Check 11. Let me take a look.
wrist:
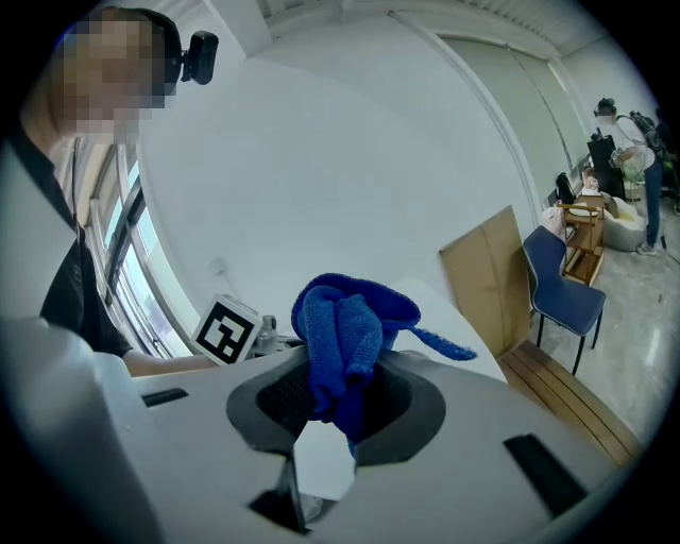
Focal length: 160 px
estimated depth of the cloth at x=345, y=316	9 cm
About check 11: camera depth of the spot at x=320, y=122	59 cm
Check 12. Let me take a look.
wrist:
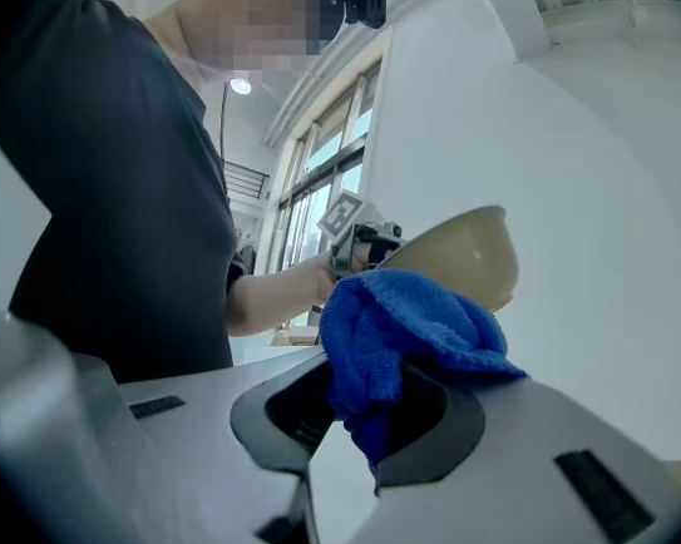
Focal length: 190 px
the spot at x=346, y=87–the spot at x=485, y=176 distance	330 cm
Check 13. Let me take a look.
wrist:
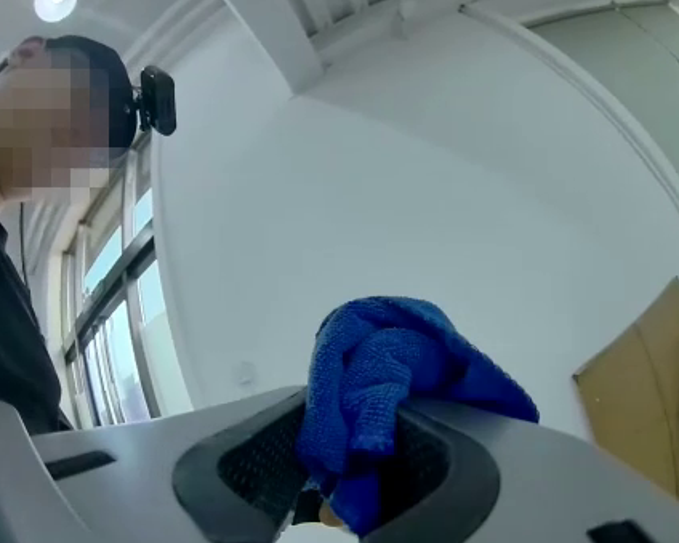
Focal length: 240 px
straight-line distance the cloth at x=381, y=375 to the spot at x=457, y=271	73 cm
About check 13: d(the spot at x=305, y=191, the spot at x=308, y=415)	96 cm
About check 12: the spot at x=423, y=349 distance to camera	8 cm
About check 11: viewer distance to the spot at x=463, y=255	72 cm
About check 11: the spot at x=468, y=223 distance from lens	70 cm
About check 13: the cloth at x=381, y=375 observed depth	8 cm
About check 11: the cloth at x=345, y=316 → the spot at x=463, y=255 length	91 cm
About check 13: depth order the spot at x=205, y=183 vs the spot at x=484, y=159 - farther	the spot at x=205, y=183
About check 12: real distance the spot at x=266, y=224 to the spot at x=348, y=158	253 cm
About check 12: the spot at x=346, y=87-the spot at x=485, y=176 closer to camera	the spot at x=485, y=176
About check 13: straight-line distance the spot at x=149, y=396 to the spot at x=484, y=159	253 cm
